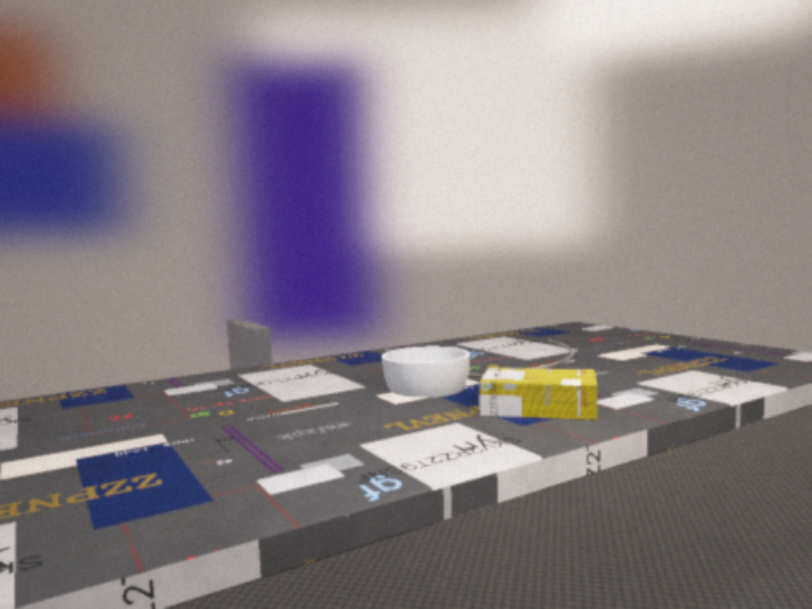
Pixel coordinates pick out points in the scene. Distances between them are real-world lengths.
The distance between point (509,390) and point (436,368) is 0.11 m.
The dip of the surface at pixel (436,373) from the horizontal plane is 86 degrees.
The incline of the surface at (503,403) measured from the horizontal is 90 degrees.
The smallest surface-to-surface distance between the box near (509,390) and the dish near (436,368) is 0.04 m.
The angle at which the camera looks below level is 6 degrees.
